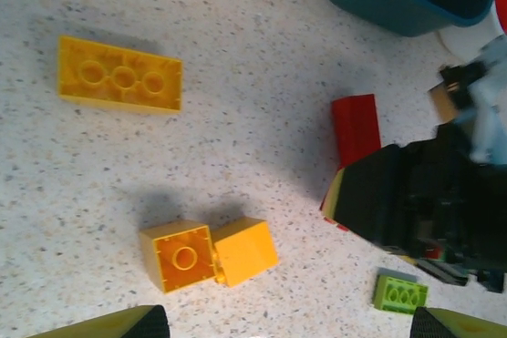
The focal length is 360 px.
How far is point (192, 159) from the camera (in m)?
0.24
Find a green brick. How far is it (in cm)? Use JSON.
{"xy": [397, 295], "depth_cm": 33.3}
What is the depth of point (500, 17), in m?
0.40
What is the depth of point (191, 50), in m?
0.24
